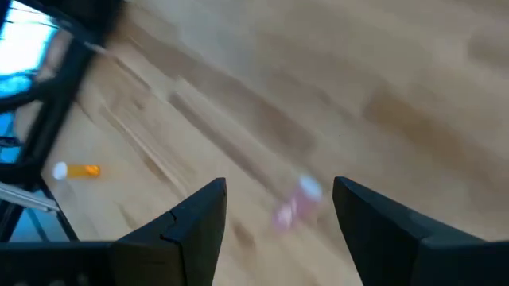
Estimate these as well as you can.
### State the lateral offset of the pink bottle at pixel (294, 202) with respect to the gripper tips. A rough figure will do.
right: 0.03 metres

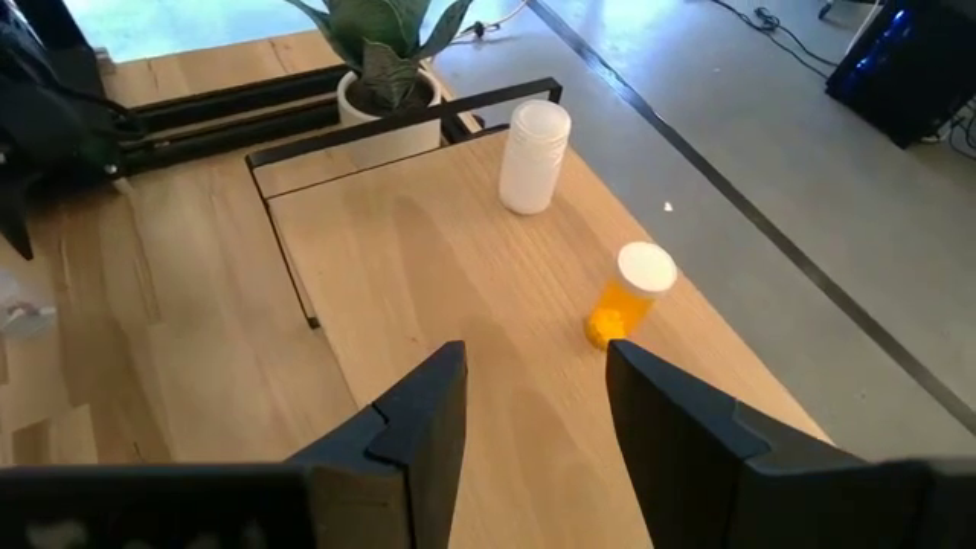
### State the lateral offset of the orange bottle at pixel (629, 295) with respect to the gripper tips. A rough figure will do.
right: 0.05 metres

